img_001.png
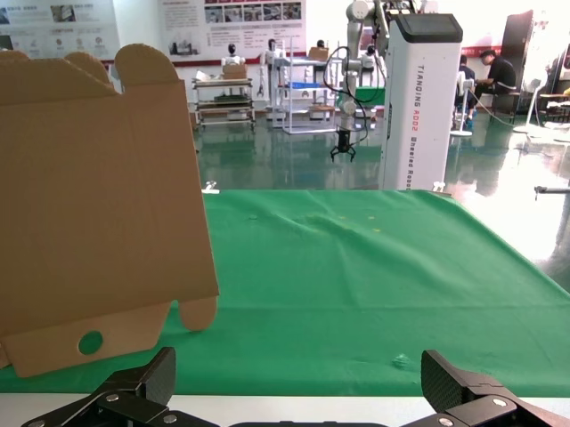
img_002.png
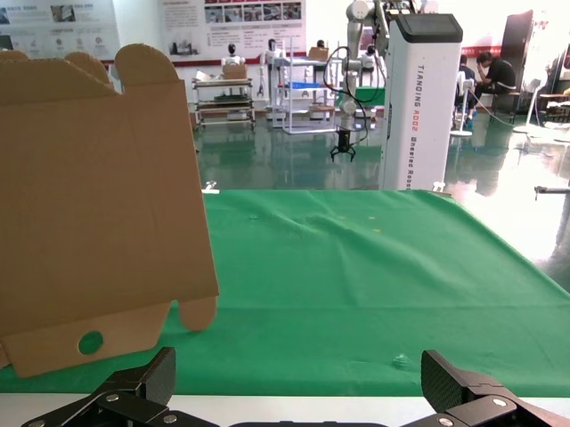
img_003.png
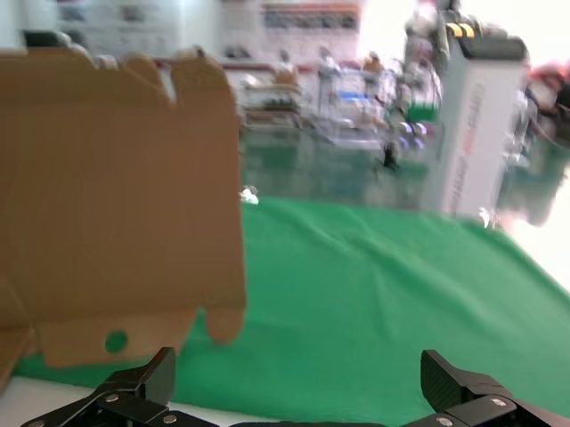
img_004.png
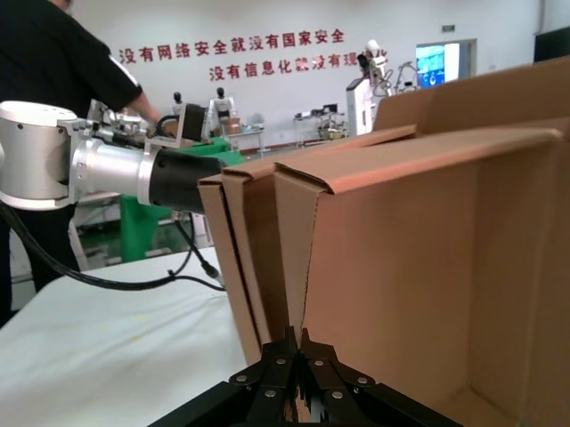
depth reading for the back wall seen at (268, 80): 4883 mm.
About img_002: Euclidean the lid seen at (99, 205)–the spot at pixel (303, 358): 236 mm.
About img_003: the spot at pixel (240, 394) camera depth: 314 mm.
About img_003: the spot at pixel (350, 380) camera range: 333 mm.
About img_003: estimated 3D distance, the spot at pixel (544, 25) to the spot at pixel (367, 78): 1910 mm.
